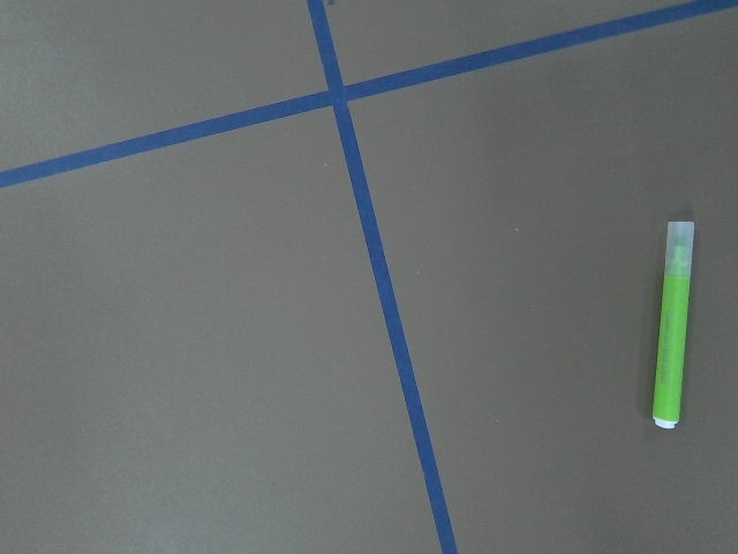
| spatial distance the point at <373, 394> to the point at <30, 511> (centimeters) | 25.1 |
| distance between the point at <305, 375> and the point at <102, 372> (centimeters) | 13.8 |
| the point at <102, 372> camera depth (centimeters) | 36.4 |
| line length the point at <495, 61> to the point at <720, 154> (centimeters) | 16.4 |
